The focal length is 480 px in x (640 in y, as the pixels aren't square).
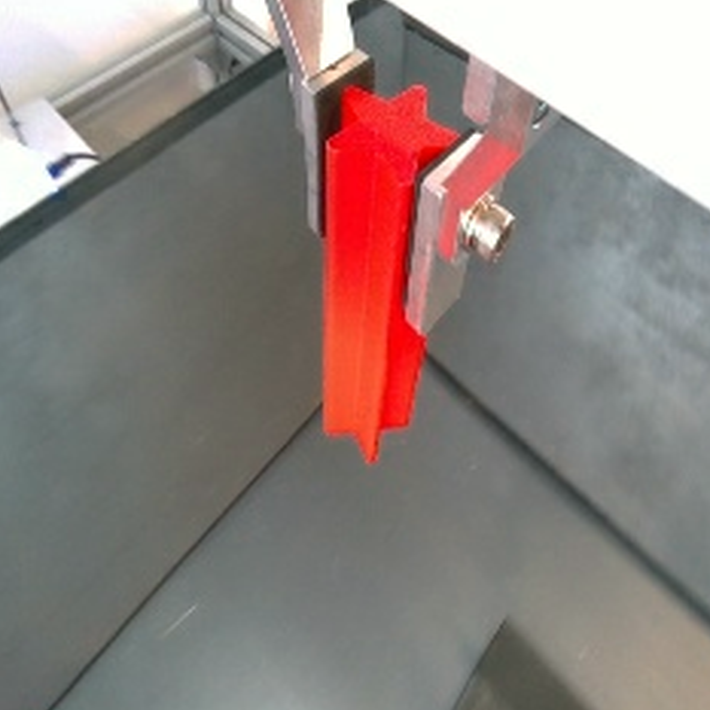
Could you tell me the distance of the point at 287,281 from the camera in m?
0.423

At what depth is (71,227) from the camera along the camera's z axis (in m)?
0.330

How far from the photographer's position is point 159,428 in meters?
0.366

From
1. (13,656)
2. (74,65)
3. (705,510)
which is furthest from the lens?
(74,65)

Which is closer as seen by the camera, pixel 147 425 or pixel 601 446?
pixel 147 425

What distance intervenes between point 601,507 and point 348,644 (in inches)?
8.85

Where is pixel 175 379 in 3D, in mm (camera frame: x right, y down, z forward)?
(-141, 14, 371)

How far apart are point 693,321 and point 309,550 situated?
33.1 centimetres

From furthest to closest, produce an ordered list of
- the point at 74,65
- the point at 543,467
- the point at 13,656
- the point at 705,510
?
1. the point at 74,65
2. the point at 543,467
3. the point at 705,510
4. the point at 13,656

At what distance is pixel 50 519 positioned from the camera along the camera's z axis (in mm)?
327

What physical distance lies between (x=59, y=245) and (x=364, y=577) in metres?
0.291

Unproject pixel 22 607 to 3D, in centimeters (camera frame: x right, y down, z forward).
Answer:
(-22.6, 12.9, 32.0)

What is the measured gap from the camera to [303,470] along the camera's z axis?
424 millimetres

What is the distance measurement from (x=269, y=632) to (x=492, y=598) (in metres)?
0.175

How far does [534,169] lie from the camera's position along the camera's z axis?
1.383ft

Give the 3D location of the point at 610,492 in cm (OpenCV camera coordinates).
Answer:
(21.2, 8.5, 39.5)

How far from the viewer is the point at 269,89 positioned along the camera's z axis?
1.335 feet

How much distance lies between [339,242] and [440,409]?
1.107 feet

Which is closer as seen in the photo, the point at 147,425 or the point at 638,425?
the point at 147,425

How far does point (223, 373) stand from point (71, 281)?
0.397 ft

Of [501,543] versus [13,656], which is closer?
[13,656]

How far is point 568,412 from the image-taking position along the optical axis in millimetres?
411

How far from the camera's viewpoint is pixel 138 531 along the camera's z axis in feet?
1.180
